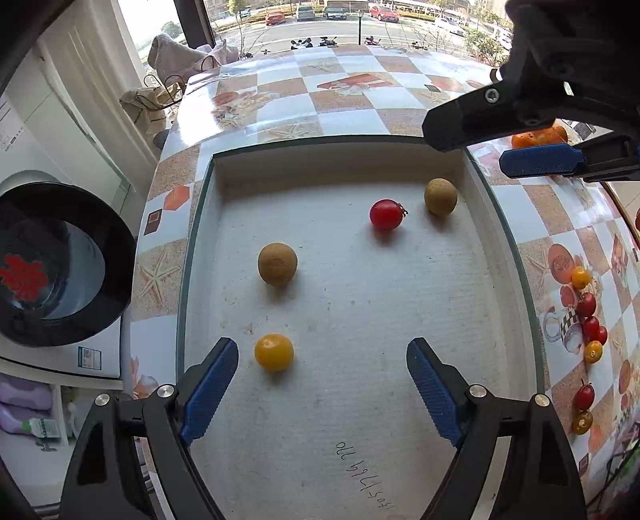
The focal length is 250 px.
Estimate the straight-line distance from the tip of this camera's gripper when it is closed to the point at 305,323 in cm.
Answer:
2.0

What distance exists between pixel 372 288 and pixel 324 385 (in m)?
0.066

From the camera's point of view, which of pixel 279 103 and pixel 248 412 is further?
pixel 279 103

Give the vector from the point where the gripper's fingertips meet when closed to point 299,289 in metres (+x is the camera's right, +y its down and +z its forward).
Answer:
(-0.014, -0.025, 0.024)

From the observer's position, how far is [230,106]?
25.3 centimetres

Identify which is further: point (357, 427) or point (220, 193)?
point (220, 193)

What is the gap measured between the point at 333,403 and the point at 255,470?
0.069 metres

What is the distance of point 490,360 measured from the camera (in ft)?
0.428

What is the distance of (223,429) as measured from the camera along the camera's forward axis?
12.4 centimetres

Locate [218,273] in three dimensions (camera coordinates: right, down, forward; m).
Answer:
(-0.074, 0.000, 0.164)

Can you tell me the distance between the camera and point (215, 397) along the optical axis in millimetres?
84

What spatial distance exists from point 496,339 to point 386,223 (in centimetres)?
11.3

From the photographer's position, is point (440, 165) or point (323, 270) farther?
point (440, 165)

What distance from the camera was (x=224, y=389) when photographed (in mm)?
93

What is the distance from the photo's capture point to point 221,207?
0.594ft

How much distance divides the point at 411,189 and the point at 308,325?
0.132m

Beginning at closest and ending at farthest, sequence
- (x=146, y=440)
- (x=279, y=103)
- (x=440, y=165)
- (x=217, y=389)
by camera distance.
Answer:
(x=217, y=389), (x=146, y=440), (x=440, y=165), (x=279, y=103)

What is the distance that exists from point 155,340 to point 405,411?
0.179 m

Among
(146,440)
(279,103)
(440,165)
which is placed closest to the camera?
(146,440)

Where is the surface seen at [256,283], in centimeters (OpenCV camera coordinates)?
(-4.3, 0.7, 15.9)

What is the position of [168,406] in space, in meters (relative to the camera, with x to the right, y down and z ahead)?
(-0.051, 0.044, 0.061)

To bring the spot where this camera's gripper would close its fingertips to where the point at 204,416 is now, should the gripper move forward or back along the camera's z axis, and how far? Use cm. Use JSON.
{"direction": "back", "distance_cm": 5.9}

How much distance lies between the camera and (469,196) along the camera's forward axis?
17.1 cm

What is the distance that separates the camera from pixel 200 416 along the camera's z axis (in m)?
0.068

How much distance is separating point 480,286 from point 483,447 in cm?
13.2

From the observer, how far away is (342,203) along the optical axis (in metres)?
0.178

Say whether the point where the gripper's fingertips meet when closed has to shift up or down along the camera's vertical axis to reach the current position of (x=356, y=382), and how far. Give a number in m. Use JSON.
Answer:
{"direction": "down", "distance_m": 0.028}
